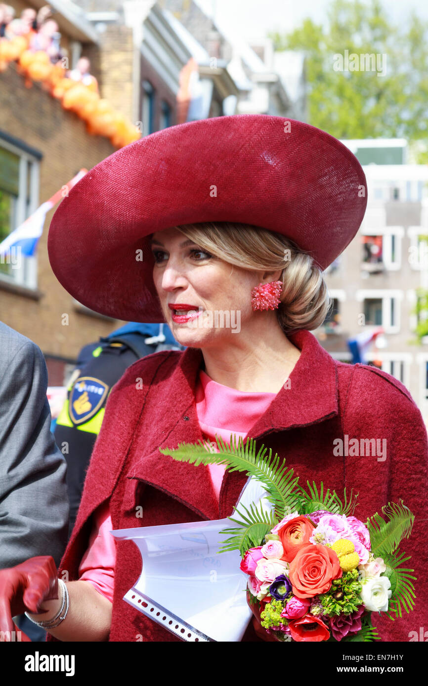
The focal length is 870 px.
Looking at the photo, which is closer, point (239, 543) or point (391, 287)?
point (239, 543)

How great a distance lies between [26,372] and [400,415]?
0.92m

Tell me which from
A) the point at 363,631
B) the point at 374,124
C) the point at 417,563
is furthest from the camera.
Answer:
the point at 374,124

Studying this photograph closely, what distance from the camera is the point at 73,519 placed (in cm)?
380

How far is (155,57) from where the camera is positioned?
18.7 m

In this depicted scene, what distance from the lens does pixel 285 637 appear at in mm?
1706

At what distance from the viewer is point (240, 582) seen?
75.4 inches

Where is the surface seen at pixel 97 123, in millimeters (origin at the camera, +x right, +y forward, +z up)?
(-2031, 15141, 3818)

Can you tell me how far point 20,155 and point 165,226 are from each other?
37.6 ft

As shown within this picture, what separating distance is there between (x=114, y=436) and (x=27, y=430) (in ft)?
1.44

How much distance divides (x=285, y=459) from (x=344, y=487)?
161 millimetres

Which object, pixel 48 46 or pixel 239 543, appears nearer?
pixel 239 543

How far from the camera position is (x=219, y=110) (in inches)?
893

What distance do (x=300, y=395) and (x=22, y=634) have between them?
909 mm

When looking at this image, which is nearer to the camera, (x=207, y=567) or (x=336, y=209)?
(x=207, y=567)

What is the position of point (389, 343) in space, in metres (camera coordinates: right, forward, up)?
(7.05, 34.94, -0.03)

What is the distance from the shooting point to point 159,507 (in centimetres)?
221

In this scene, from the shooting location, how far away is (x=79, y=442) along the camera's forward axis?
3697 mm

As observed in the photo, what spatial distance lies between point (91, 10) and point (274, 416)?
799 inches

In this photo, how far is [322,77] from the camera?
3588cm

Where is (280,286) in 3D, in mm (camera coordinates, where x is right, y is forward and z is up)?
(183, 2379, 153)

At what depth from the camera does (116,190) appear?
231cm

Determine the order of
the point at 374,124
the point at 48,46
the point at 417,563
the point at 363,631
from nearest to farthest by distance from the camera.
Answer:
1. the point at 363,631
2. the point at 417,563
3. the point at 48,46
4. the point at 374,124
